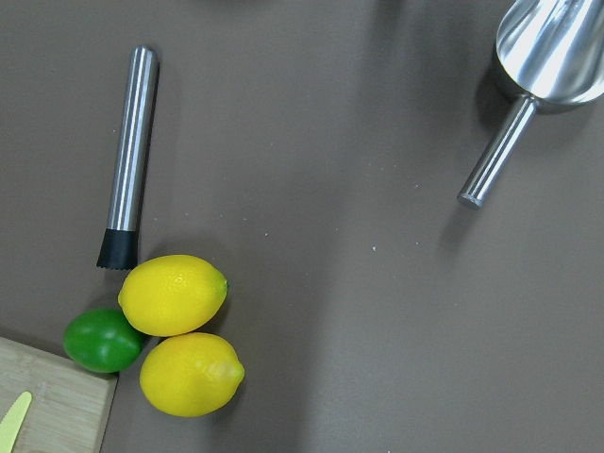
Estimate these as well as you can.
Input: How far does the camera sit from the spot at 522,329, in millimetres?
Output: Close to 365 millimetres.
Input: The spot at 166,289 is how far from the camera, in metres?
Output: I'd say 0.346 metres.
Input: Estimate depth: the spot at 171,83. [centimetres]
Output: Somewhere near 41.4 centimetres.
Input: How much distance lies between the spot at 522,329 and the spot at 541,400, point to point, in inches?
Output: Estimated: 2.3 inches.
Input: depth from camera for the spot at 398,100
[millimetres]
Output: 386 millimetres.
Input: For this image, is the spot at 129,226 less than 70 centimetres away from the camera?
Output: Yes.
